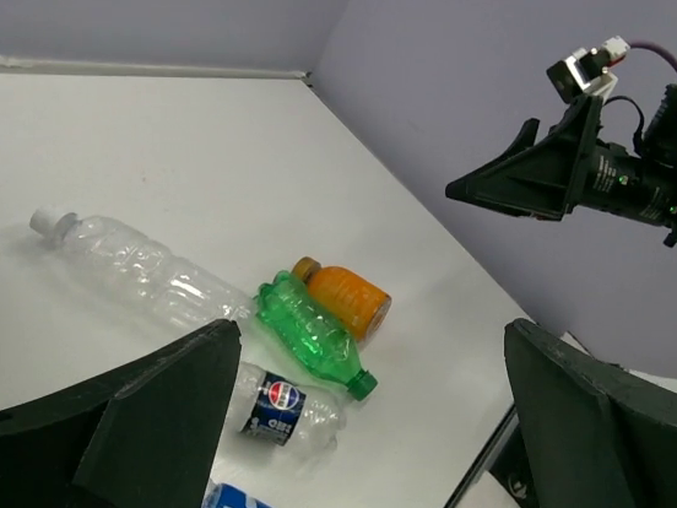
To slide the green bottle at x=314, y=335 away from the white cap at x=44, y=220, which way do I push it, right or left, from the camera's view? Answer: right
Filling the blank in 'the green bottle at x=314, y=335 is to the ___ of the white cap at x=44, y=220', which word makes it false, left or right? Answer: left
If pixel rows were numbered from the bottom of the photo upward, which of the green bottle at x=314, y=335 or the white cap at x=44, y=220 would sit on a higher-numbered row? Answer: the white cap
